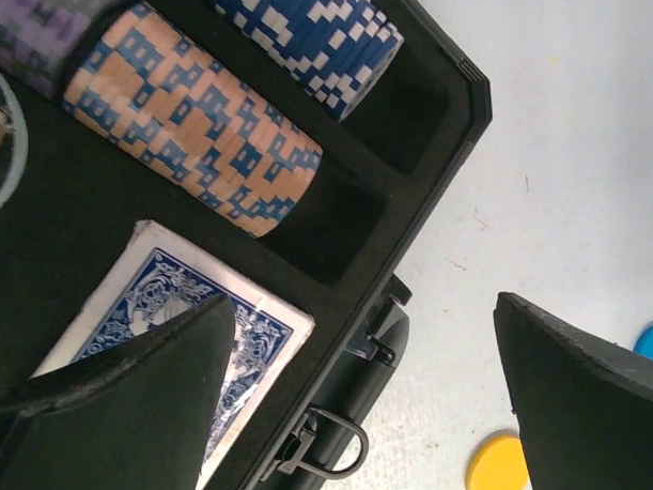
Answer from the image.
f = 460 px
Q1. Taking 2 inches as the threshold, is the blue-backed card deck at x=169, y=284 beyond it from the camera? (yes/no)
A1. yes

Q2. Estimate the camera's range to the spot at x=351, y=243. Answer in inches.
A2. 7.0 inches

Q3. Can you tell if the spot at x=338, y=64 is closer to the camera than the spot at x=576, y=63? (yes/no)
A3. yes

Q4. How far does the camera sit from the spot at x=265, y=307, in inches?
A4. 6.3 inches

